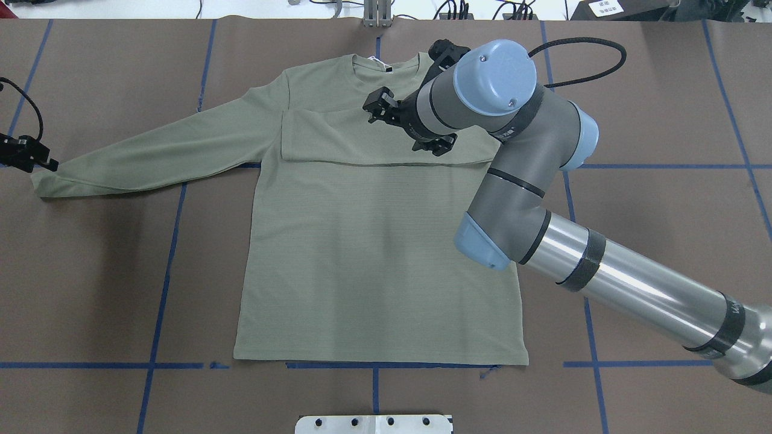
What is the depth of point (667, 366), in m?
0.76
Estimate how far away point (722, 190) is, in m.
0.89
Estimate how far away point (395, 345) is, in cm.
76.5
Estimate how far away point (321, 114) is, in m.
0.93
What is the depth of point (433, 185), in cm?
87.0
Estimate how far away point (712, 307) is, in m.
0.47
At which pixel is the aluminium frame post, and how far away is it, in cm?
(377, 13), 99.1 cm
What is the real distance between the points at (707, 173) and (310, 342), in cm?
89.2
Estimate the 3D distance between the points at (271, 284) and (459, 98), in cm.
52.1
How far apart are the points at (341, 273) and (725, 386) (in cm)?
72.3
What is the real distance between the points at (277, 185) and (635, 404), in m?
0.79
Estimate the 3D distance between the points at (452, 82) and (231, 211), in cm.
56.8
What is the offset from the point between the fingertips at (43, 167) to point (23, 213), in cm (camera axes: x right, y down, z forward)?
-4.9, 9.1, 1.2
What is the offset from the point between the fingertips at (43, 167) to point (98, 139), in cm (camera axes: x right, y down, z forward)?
5.8, -6.9, 7.4
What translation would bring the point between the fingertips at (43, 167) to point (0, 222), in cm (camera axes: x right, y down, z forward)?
-8.4, 10.9, -0.2
